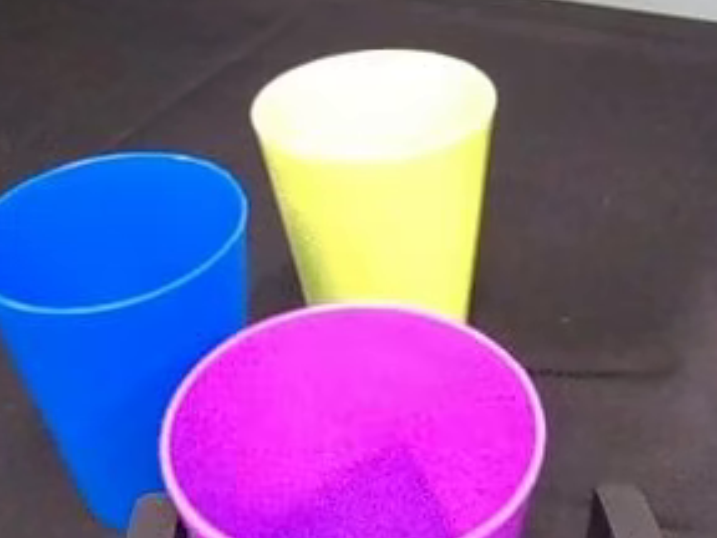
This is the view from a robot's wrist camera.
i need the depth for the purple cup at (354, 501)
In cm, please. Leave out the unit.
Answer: 20.7
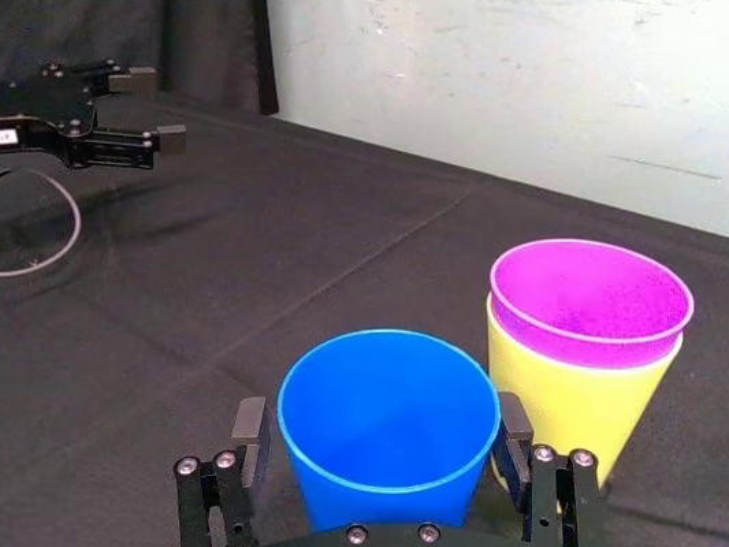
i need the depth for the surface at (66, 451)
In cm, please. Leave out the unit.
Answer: 23.7
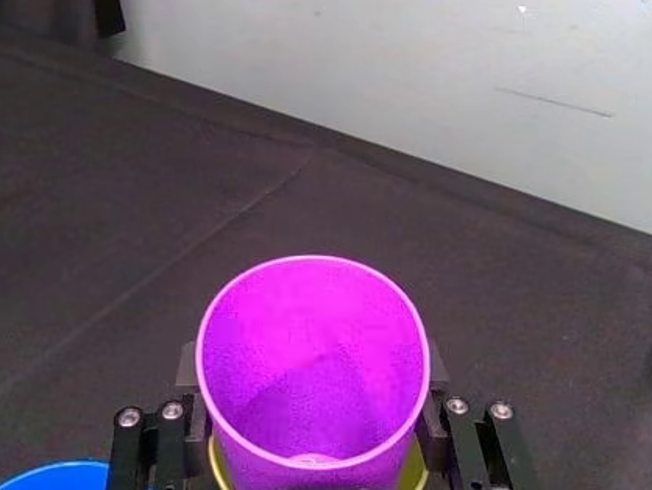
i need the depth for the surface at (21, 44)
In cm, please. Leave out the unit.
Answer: 65.5
